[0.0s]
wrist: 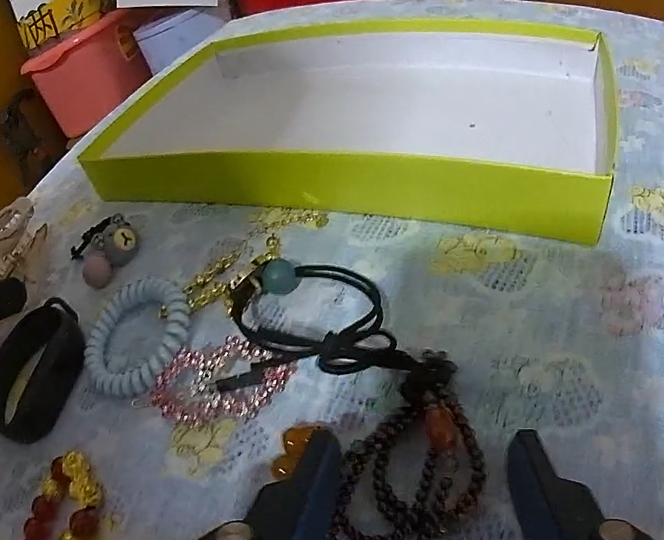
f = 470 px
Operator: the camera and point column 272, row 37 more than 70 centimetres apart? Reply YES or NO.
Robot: NO
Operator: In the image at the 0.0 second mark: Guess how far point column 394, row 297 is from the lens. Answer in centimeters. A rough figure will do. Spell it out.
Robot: sixteen centimetres
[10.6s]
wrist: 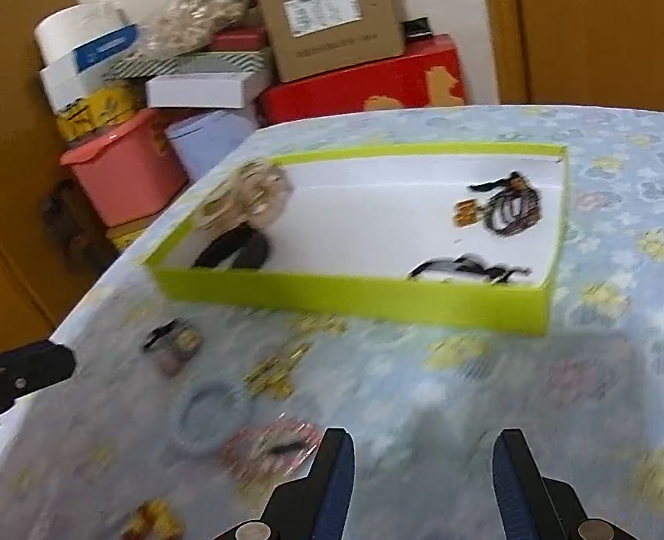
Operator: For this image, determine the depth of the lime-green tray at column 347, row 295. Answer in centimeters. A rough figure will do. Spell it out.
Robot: twenty-five centimetres
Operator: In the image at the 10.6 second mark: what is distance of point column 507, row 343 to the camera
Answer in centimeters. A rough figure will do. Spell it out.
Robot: twenty-two centimetres
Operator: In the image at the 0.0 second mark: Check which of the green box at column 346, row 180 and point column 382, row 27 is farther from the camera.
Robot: point column 382, row 27
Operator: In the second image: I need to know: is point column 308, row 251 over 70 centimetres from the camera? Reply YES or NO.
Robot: NO
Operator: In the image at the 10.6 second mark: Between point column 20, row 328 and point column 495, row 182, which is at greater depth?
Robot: point column 20, row 328
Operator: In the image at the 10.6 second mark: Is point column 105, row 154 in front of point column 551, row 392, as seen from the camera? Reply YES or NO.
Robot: NO
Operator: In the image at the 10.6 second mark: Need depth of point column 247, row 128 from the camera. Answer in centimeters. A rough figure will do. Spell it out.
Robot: ninety centimetres
